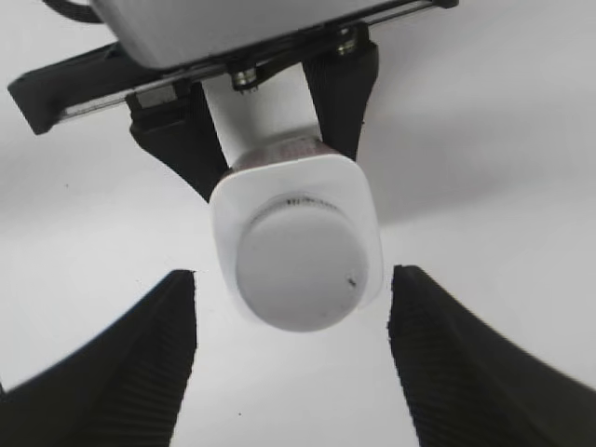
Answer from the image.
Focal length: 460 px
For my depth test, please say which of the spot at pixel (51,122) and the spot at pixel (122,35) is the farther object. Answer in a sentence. Comparing the spot at pixel (122,35) and the spot at pixel (51,122), the more distant object is the spot at pixel (51,122).
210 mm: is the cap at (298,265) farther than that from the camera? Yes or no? no
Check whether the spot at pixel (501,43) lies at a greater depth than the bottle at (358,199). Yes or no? yes
